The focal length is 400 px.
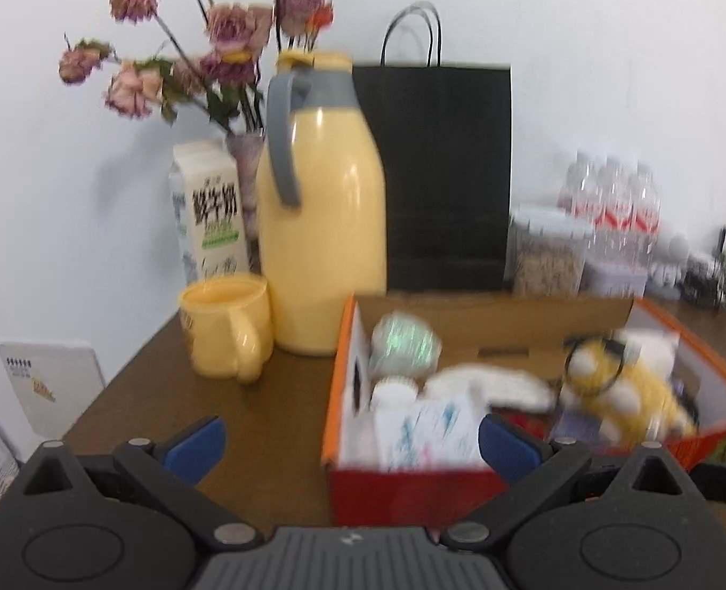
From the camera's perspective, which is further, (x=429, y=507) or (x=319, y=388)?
(x=319, y=388)

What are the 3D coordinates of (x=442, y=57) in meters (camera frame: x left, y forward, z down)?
(-0.124, 0.529, -0.368)

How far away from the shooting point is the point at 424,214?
51.2cm

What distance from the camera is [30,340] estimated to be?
75.5cm

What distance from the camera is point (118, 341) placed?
2.422 feet

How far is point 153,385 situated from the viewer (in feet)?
1.19

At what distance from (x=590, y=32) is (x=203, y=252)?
70.2 centimetres

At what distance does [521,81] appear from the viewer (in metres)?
0.53

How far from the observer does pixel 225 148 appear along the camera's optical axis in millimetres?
476

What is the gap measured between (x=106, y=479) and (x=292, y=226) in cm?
31.8

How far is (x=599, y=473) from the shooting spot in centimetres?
7.7

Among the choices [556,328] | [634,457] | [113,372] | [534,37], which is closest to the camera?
[634,457]

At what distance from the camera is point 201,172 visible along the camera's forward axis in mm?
434

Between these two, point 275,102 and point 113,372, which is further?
point 113,372

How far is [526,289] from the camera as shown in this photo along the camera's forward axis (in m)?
0.52

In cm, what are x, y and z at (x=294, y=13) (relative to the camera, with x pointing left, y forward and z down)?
(7.2, 35.3, -31.1)

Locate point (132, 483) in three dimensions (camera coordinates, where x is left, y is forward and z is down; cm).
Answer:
(5.2, 7.1, 4.2)

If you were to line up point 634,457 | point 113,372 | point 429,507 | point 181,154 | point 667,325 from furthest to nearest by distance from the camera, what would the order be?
1. point 113,372
2. point 181,154
3. point 667,325
4. point 429,507
5. point 634,457

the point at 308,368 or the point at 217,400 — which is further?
the point at 308,368

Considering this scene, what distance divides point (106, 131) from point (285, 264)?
0.52m

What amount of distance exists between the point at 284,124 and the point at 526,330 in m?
0.31

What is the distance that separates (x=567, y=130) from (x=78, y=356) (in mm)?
1100

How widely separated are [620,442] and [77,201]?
35.10 inches
